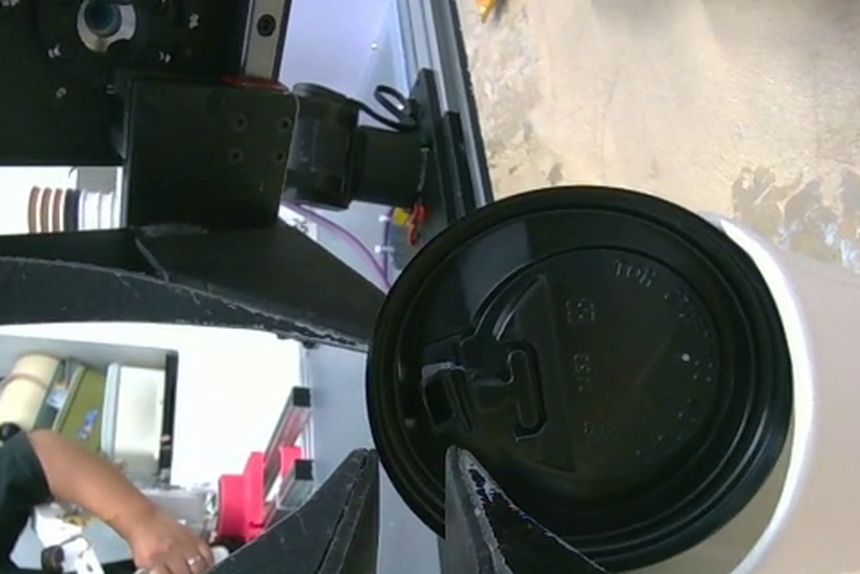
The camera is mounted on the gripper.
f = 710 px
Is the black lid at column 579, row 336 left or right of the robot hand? Right.
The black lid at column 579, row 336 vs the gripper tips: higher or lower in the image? Higher.
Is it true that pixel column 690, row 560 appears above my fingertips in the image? No.
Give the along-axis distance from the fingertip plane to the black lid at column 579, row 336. 0.9 in.
